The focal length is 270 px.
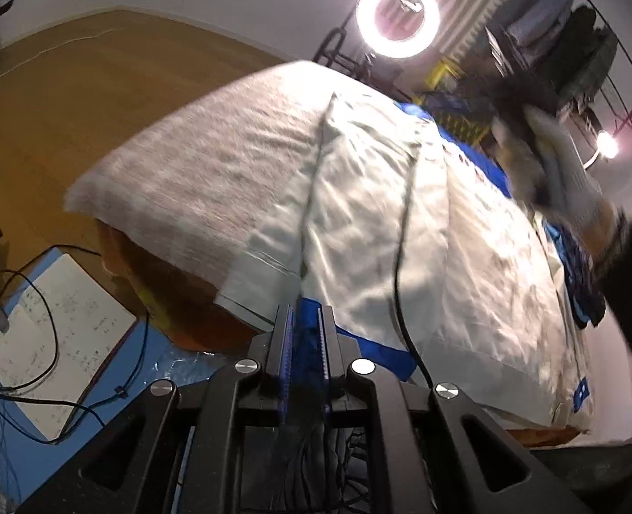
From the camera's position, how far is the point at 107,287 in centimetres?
35.8

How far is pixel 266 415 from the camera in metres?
0.07

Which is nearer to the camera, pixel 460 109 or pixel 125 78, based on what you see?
pixel 460 109

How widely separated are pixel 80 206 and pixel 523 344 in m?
0.49

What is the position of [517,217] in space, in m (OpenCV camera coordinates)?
(0.471, -0.085, 0.502)

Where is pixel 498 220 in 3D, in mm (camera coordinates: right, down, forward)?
(342, -63, 422)

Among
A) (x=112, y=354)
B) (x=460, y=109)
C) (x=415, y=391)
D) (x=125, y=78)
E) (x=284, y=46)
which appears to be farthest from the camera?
(x=284, y=46)

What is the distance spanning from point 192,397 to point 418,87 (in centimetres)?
134.3

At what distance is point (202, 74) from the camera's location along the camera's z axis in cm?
89.9

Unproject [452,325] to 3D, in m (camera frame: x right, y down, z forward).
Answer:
(0.123, 0.063, 0.218)

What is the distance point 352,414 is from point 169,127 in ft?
0.98

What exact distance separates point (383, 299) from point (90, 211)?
0.26 metres

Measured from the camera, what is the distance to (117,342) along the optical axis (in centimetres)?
32.1

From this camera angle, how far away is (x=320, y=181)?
242 millimetres

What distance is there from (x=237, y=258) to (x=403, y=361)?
13.9 centimetres

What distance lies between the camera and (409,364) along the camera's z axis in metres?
0.18

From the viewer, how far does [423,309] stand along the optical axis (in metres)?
0.20

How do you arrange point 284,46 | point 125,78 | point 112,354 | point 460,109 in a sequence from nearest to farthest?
point 460,109, point 112,354, point 125,78, point 284,46

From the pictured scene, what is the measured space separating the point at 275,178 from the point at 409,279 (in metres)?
0.15

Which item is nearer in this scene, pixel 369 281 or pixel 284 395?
pixel 284 395

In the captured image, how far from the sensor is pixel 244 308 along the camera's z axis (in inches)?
6.62

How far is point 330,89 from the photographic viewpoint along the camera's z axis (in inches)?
18.16

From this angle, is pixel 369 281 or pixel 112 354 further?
pixel 112 354
